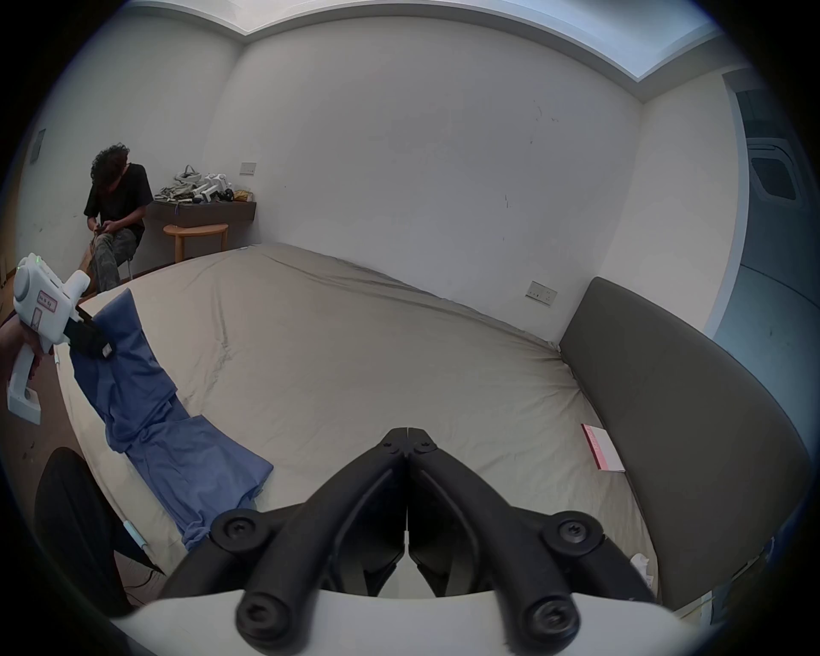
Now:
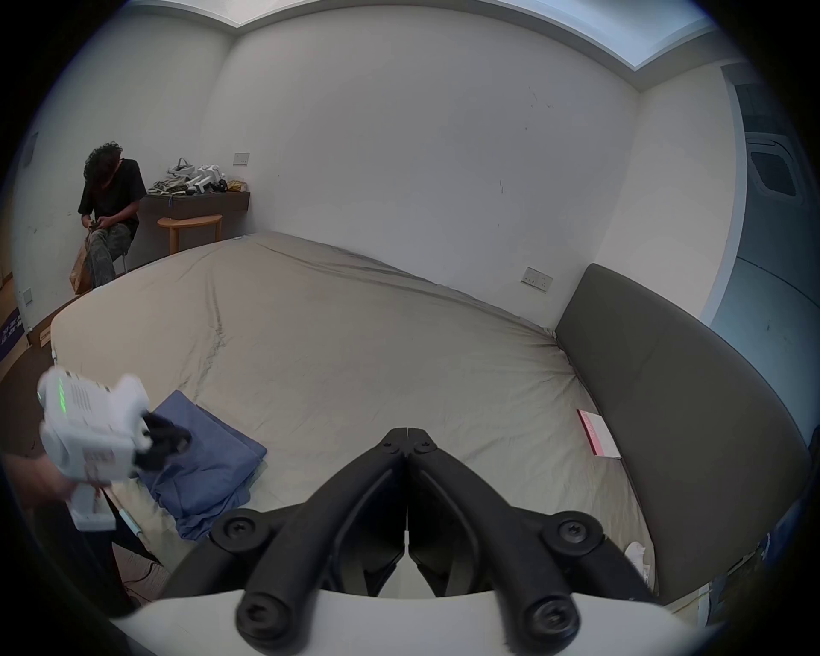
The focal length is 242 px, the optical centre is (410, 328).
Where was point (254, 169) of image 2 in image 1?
[260, 179]
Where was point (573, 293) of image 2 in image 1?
[577, 307]
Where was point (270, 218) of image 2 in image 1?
[276, 229]
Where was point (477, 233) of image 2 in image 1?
[482, 248]
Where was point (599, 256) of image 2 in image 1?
[603, 269]
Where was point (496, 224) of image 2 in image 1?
[501, 238]
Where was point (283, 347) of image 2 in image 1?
[290, 362]
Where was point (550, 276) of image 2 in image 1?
[554, 290]
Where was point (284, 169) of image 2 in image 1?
[290, 180]
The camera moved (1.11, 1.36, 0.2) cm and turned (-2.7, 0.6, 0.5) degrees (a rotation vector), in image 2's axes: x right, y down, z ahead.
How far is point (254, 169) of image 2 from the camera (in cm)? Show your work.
Match in image 1: (260, 179)
Lens distortion: too large to triangulate
Estimated depth ≈ 124.4 cm
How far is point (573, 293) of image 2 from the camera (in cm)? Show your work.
Match in image 1: (577, 307)
Lens distortion: too large to triangulate
Estimated depth ≈ 121.3 cm
